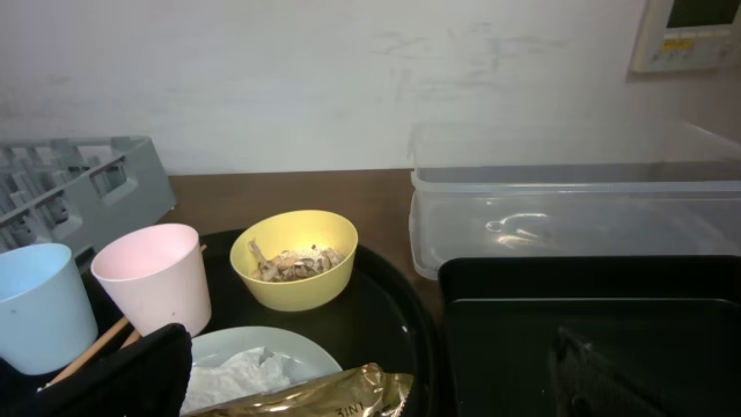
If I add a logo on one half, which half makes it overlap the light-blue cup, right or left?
left

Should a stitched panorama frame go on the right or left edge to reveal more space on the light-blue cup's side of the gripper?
left

